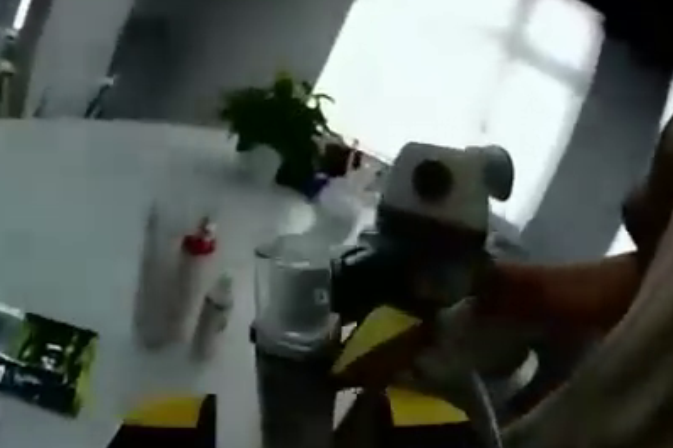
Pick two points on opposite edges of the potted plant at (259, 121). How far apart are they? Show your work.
True size ≈ 31.9 cm
Endpoints: (222, 111), (318, 138)
Size in the image = √((318 − 222)² + (138 − 111)²) = 100 px
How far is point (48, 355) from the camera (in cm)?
30.1
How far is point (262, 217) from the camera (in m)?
0.894
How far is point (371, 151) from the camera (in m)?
2.373
